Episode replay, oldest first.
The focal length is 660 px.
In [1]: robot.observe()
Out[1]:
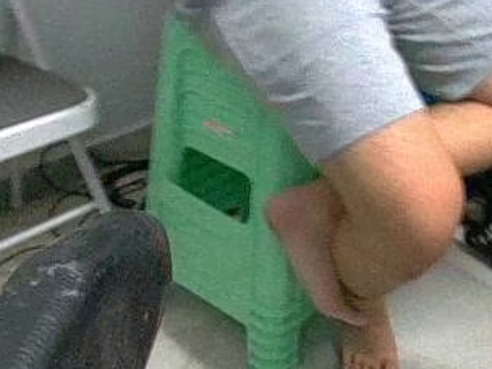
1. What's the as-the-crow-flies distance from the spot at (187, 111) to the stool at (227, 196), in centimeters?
About 14.6 centimeters, straight-line.
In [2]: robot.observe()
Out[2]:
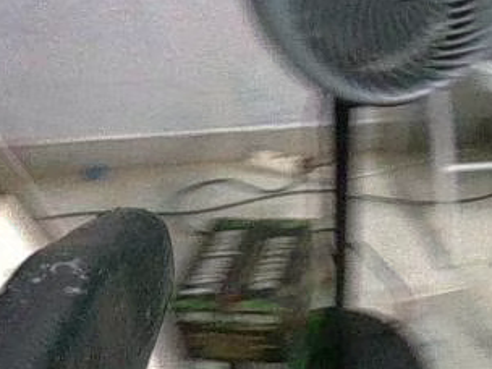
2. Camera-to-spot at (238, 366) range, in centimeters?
I'd say 99.9 centimeters.
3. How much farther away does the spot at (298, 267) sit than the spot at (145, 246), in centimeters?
Around 91.4 centimeters deeper.
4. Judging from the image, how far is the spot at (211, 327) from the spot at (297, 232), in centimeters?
About 21.3 centimeters.
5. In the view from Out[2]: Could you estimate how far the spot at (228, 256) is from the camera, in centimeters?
Close to 104.6 centimeters.
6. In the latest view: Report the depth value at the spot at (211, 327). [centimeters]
Roughly 96.8 centimeters from the viewpoint.
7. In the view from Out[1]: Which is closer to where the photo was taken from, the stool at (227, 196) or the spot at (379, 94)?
The spot at (379, 94) is closer.
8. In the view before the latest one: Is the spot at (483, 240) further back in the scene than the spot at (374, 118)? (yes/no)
Yes
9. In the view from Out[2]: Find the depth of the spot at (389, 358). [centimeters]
That's 101.1 centimeters.
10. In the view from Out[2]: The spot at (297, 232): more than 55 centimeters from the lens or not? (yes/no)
Yes
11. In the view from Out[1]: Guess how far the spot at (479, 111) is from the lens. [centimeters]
That's 91.7 centimeters.
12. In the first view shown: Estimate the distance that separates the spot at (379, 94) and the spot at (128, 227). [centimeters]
The distance is about 66.3 centimeters.
